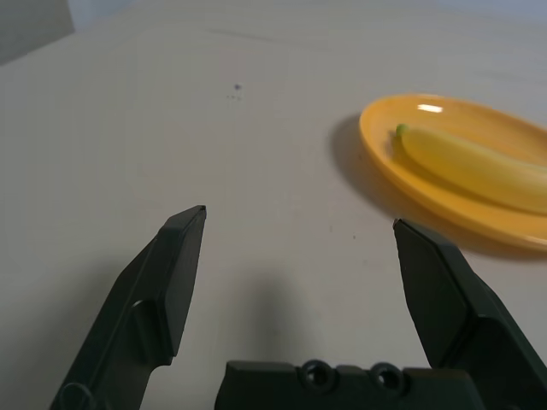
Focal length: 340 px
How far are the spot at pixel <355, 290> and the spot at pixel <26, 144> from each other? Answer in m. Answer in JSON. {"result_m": 0.254}
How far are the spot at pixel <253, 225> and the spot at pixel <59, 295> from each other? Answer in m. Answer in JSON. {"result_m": 0.104}
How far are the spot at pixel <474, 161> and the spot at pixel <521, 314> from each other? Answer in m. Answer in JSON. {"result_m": 0.106}
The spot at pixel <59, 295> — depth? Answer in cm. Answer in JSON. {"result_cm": 15.8}
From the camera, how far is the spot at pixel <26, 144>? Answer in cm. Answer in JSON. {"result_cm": 24.9}
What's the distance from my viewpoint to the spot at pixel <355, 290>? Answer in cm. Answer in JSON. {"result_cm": 17.2}
